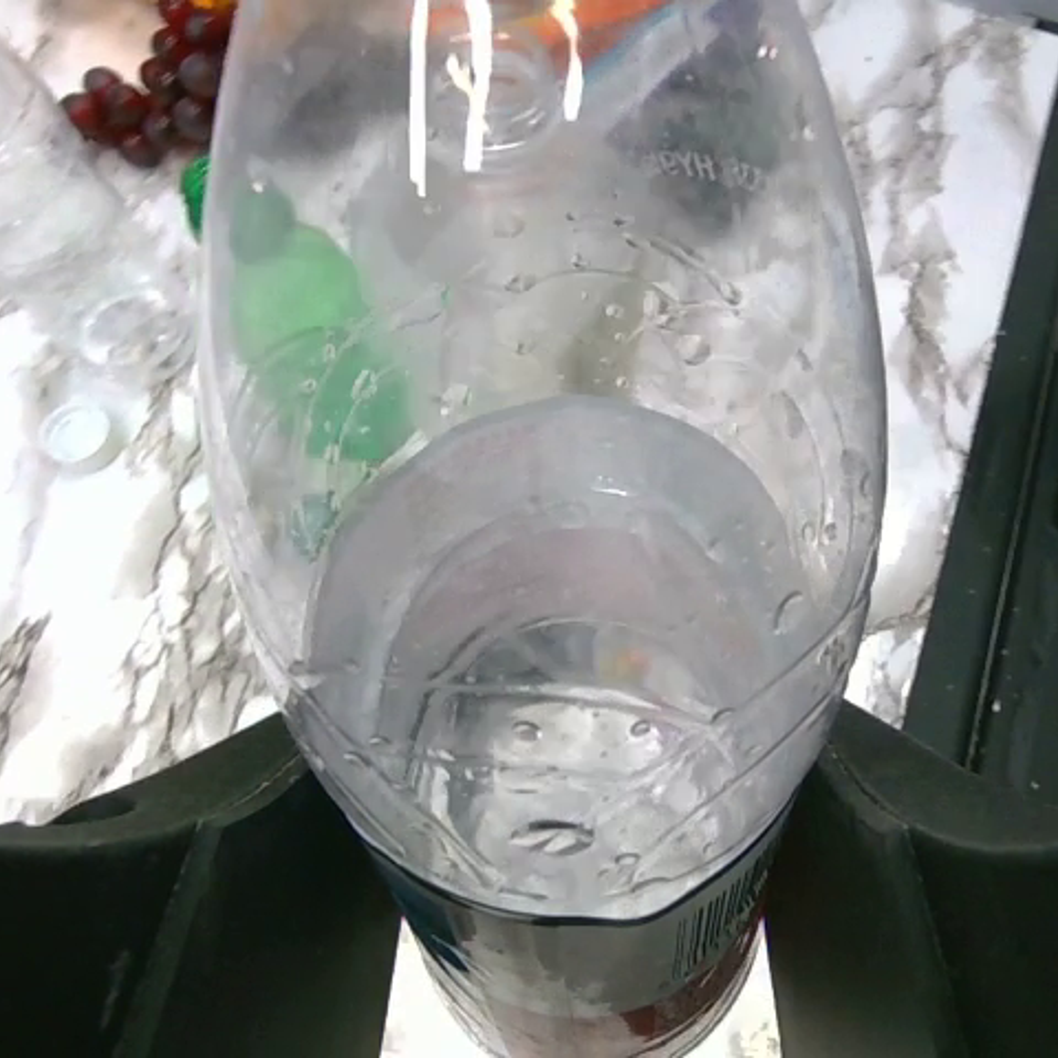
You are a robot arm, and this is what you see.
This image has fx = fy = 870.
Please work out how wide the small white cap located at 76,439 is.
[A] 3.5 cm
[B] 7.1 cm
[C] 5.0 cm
A

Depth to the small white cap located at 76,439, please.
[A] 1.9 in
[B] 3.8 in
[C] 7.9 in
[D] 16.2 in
D

